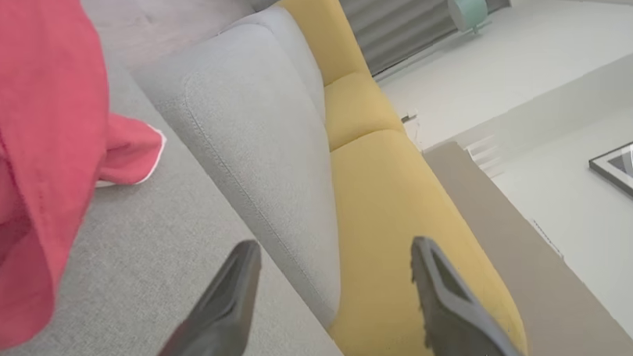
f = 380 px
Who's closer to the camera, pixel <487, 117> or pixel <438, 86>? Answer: Pixel <487, 117>
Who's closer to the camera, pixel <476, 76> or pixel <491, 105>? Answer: Pixel <491, 105>
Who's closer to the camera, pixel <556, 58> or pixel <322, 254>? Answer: Pixel <322, 254>
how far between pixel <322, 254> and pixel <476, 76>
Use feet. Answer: About 7.2 feet
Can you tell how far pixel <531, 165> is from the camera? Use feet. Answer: About 6.3 feet
